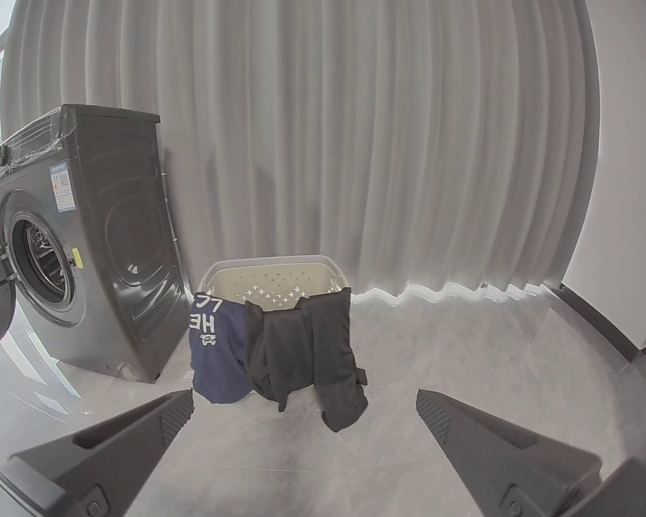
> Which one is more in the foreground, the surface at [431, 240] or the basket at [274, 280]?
The basket at [274, 280] is in front.
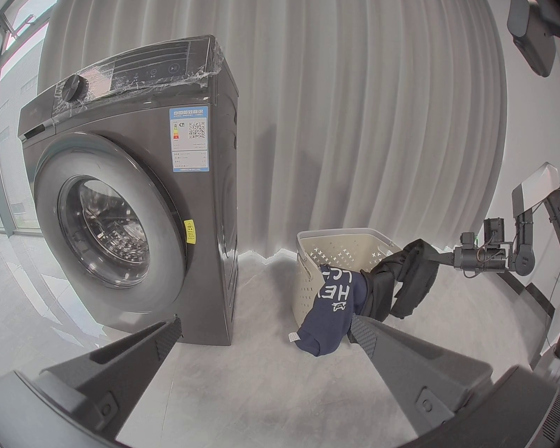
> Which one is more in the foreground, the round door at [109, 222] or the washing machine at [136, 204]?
The washing machine is in front.
